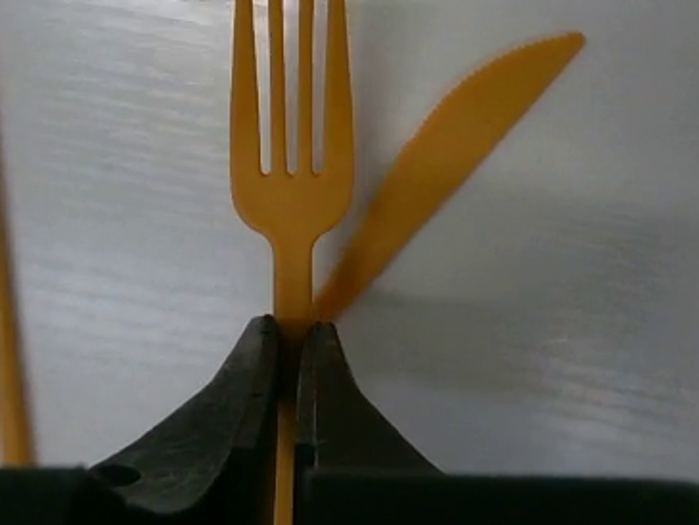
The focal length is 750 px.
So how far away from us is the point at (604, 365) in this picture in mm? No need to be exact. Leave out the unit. 165
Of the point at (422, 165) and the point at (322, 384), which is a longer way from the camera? point at (422, 165)
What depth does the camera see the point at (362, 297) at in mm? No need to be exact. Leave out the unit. 164
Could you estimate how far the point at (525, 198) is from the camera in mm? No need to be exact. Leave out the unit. 155
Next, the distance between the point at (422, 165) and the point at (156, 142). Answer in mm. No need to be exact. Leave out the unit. 56
